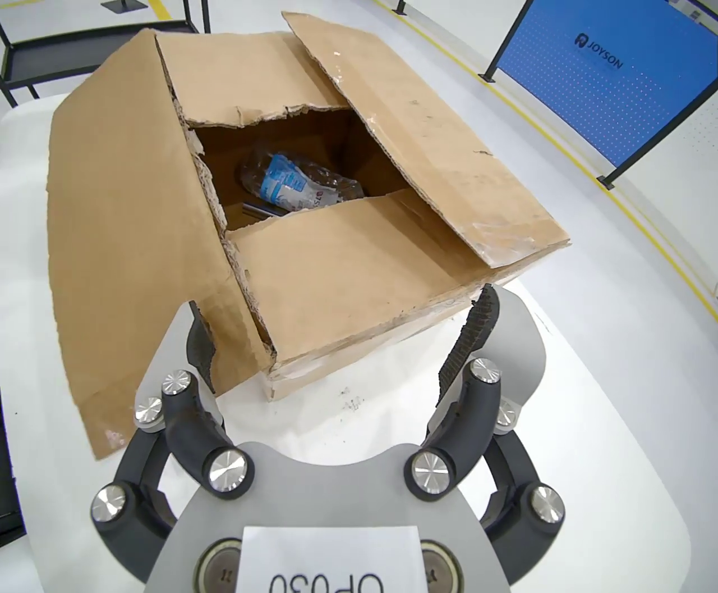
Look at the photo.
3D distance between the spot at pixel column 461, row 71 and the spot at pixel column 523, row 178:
139 centimetres.
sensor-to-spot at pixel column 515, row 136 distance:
195 centimetres.
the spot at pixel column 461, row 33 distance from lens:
241 centimetres.
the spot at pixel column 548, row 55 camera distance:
193 centimetres.
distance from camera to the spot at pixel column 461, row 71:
228 centimetres.
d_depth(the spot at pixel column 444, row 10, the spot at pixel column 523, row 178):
72 centimetres.
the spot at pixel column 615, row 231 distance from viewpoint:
171 centimetres.
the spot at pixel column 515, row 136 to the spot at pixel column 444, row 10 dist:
172 centimetres.
